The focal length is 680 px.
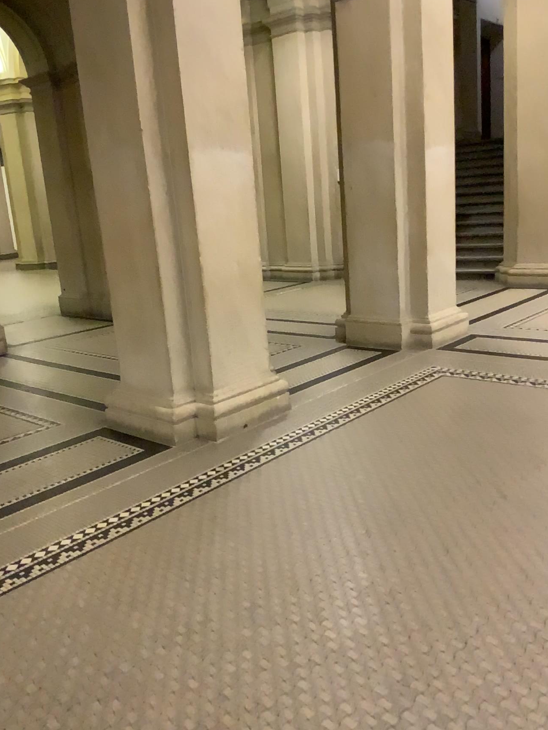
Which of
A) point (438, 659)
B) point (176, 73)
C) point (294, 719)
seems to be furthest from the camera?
point (176, 73)

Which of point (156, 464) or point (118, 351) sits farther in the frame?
point (118, 351)

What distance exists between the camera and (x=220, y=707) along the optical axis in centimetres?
199

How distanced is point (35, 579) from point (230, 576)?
81 centimetres

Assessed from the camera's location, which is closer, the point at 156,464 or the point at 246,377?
the point at 156,464

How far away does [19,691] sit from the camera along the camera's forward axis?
2.12m

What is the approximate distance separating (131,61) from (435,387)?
2.91 meters

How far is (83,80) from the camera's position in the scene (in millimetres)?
4108

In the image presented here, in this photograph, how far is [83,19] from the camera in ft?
13.0

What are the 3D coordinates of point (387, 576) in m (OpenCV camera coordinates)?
(0.43, 0.80, 2.58)

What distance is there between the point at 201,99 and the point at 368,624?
9.79 ft

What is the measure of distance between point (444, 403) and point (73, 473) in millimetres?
2381

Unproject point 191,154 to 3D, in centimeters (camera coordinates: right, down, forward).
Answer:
(-48, -123, 392)

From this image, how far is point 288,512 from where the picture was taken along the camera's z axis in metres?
3.17

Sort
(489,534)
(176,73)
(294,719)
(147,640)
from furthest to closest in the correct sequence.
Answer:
(176,73) → (489,534) → (147,640) → (294,719)

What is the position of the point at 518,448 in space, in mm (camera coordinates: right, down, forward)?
(1317, 448, 3647)

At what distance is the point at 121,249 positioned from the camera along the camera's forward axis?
4207mm

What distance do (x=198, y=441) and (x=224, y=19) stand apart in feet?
8.18

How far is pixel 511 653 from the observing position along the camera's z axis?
6.93 ft

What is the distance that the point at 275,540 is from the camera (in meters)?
2.92

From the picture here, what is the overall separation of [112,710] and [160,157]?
2899 millimetres

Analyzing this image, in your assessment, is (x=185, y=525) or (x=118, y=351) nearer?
(x=185, y=525)

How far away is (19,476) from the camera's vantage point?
383 centimetres
